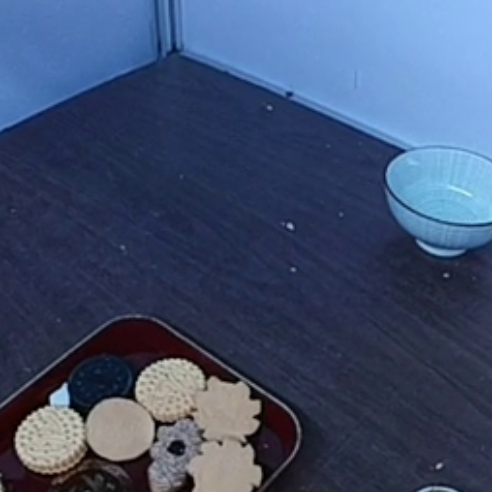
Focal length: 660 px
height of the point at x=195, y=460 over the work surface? The point at x=195, y=460 is 1.8 centimetres above the work surface.
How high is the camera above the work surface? The camera is 34.9 centimetres above the work surface.
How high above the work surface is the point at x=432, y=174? Measured up from the work surface, the point at x=432, y=174 is at 4.1 centimetres.
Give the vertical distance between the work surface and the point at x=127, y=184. Measured up from the work surface, the point at x=127, y=184 is at 0.0 centimetres.
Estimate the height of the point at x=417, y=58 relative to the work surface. The point at x=417, y=58 is 8.6 centimetres above the work surface.
